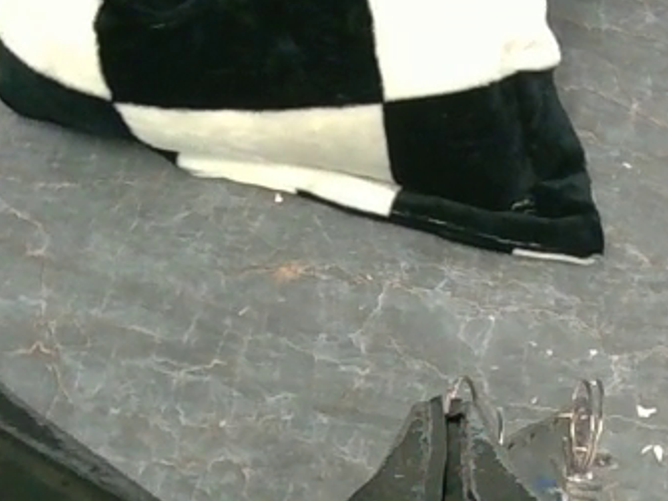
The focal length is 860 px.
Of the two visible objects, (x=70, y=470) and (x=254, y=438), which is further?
(x=254, y=438)

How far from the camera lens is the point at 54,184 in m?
0.59

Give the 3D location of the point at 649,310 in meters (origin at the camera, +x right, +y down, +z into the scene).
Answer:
(0.192, 0.036, 0.504)

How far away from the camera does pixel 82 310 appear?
21.23 inches

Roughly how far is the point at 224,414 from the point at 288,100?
17.9 cm

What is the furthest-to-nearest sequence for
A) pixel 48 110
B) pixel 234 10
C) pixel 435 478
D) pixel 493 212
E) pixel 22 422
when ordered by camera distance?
pixel 48 110 → pixel 493 212 → pixel 234 10 → pixel 22 422 → pixel 435 478

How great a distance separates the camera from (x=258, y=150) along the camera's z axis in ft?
1.77

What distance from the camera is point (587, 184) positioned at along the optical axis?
543 millimetres

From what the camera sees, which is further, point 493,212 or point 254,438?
point 493,212

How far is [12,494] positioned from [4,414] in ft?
0.06

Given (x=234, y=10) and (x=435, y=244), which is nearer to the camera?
(x=234, y=10)

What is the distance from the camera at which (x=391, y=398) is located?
0.49 m

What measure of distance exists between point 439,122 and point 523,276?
0.356ft

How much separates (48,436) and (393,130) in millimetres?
376

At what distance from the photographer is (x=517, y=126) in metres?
0.52

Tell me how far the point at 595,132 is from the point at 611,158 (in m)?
0.03

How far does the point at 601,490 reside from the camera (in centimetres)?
44.7

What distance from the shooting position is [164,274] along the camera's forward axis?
0.55 metres

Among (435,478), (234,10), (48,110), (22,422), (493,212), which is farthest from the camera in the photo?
(48,110)

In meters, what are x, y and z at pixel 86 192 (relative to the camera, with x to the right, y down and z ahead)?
(-0.156, -0.036, 0.588)

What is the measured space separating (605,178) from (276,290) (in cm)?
22.8

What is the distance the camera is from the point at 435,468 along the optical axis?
10.7 centimetres

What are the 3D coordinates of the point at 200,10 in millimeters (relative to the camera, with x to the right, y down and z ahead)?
(-68, -125, 482)
